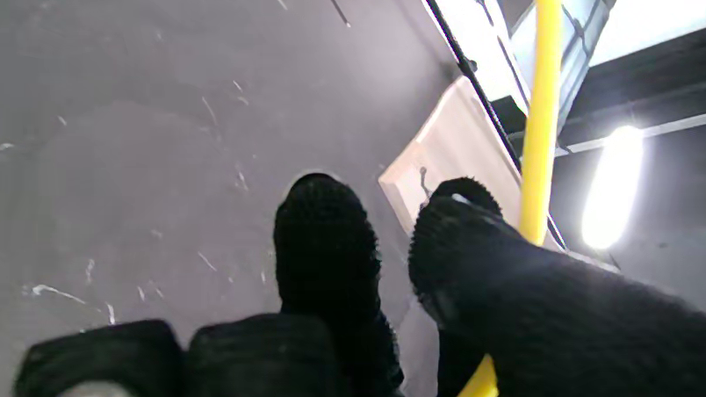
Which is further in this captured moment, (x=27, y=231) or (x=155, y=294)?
(x=155, y=294)

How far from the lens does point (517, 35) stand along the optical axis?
1.682 metres

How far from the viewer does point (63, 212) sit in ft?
1.448

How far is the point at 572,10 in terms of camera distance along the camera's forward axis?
1987 mm

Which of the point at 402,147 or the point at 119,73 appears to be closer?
the point at 119,73

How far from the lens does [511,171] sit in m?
1.138

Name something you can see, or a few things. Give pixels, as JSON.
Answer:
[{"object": "grip", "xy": [542, 91]}]

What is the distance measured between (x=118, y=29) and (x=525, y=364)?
564mm

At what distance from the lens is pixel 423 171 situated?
86.4cm

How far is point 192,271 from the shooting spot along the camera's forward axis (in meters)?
0.513

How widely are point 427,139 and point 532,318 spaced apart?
858mm

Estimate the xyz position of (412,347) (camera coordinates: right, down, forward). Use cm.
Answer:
(9.4, 23.4, 73.5)

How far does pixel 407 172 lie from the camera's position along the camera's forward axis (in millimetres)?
831

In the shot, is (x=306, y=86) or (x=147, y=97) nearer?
(x=147, y=97)

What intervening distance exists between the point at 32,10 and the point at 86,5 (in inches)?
2.04

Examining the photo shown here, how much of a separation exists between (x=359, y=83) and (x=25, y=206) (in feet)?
1.684

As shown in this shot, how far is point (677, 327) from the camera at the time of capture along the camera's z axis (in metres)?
0.054

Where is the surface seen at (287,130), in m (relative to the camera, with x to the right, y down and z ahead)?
(-0.086, -0.090, 0.655)
